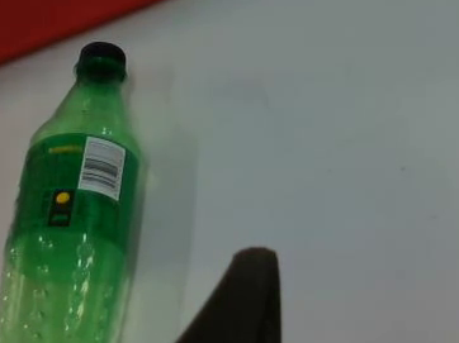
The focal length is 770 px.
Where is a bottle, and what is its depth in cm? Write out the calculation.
Location: (65, 279)
Edges: (17, 201), (130, 224)
Size in the image = √((130 − 17)² + (224 − 201)²) = 115 px
True size ≈ 5.8 cm
Distance = focal length × true size / size in the image = 770 × 5.8 / 115 = 38.8 cm
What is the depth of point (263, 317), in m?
0.092
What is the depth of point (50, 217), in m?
0.390
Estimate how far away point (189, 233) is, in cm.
44.6
